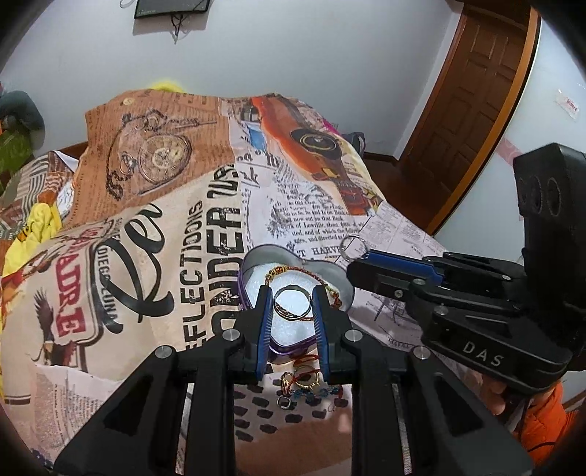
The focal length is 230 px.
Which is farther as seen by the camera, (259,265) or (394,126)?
(394,126)

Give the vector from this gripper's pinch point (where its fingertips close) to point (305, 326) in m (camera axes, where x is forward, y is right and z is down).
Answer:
(0.033, 0.009, 0.035)

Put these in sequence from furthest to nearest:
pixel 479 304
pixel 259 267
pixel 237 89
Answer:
pixel 237 89 → pixel 259 267 → pixel 479 304

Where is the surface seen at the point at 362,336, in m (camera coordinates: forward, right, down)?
(0.077, 0.026, 0.038)

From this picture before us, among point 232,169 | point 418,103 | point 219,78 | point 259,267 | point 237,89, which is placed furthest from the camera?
point 418,103

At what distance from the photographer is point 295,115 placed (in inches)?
25.43

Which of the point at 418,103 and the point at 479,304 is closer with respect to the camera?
the point at 479,304

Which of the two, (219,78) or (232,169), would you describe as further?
(219,78)

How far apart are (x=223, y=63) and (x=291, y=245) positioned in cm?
127.5

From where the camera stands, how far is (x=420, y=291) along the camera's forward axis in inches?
3.88

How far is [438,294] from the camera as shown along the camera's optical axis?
91 mm

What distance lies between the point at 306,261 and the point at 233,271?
0.072 m

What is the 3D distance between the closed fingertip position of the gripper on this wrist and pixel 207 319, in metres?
0.089

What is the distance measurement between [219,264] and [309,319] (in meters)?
0.106

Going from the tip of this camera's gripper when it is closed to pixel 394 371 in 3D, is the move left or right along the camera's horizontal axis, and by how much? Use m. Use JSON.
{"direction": "right", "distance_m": 0.035}

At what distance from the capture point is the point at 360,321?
0.199 meters

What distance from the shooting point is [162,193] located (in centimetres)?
37.8

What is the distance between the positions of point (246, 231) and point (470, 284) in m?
0.226

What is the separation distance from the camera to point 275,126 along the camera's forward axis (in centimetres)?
62.3

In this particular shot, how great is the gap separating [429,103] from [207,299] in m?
2.245

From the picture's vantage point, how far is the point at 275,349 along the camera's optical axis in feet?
0.456

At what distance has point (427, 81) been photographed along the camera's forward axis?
1429mm

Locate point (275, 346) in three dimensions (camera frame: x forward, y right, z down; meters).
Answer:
(0.137, -0.012, 0.074)

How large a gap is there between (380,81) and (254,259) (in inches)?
72.34

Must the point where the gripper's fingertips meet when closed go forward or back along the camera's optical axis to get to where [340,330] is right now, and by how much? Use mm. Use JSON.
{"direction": "back", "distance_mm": 48}

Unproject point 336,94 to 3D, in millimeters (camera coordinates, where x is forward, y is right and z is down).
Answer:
(1371, 304, -1020)

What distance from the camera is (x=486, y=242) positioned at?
32.31 inches
